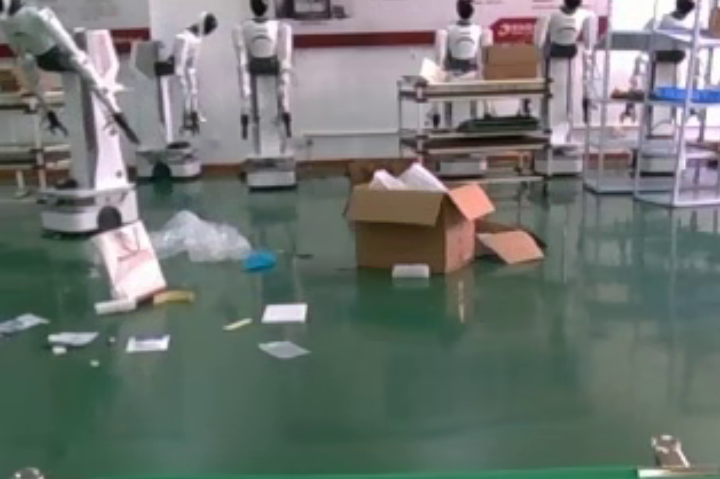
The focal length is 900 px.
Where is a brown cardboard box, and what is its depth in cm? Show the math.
Location: (404, 228)
Edge pixels: (354, 229), (473, 229)
Apparent size = 473 - 354 = 119 px
Physical size ~ 59.7 cm
Distance = focal length * physical size / apparent size = 900 * 59.7 / 119 = 451.5 cm
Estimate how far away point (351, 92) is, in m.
6.476
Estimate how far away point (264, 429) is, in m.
2.887
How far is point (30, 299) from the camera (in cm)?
422.0
